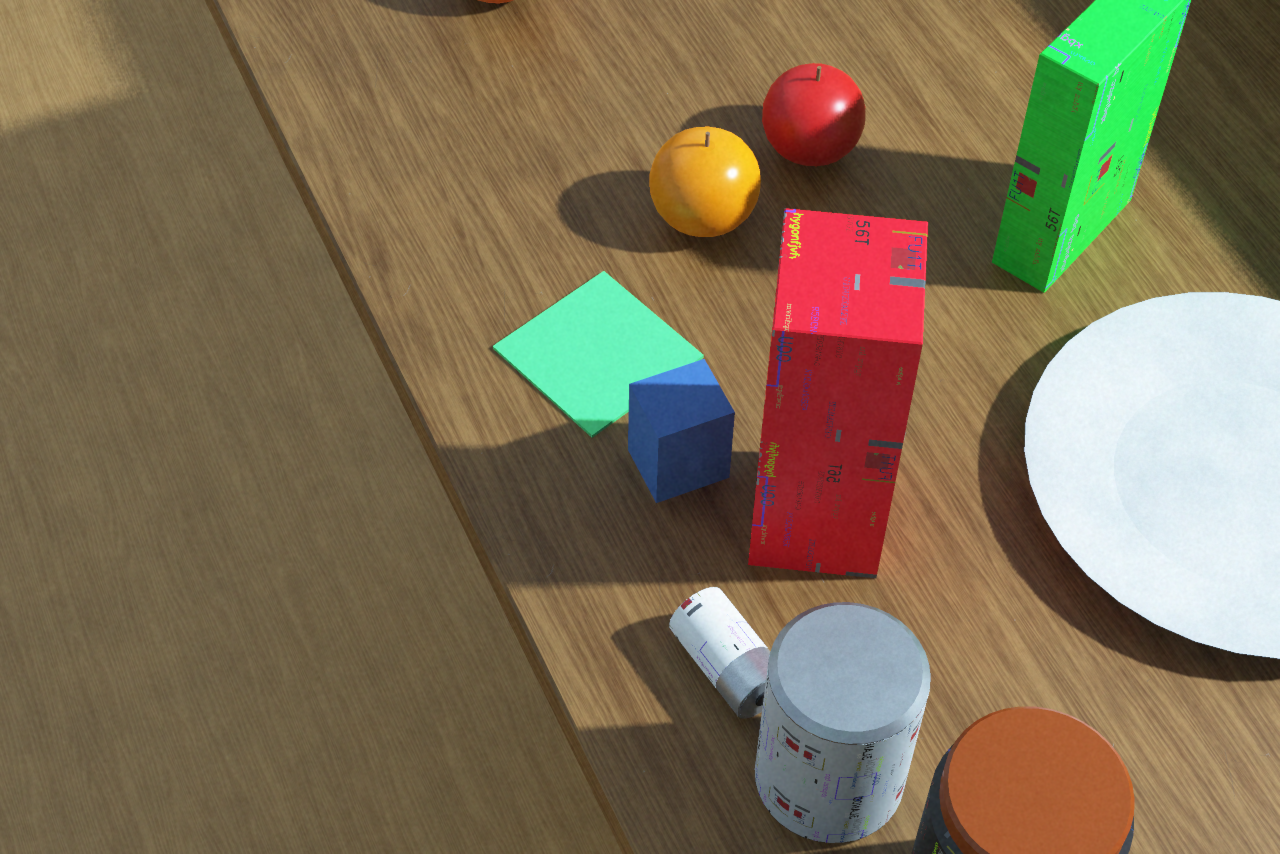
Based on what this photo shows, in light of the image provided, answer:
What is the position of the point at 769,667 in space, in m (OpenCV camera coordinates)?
(0.059, 0.109, 0.932)

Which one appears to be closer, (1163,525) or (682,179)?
(1163,525)

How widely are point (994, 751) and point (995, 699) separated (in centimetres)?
17.1

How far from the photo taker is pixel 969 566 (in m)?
1.093

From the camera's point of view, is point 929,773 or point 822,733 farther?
point 929,773

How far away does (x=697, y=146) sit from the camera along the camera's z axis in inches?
46.93

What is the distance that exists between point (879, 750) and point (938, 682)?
0.139 metres

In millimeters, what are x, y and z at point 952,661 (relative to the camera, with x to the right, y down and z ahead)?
(161, 121, 1058)

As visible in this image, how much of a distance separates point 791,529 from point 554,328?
0.688ft

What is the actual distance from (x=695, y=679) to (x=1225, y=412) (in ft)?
1.137

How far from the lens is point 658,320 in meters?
1.189

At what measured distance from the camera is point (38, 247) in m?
2.016

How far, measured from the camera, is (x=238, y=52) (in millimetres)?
1326

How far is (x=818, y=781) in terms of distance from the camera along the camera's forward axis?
37.15 inches

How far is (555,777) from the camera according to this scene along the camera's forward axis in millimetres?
1679

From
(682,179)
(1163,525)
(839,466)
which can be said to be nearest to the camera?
(839,466)

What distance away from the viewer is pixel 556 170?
49.70 inches
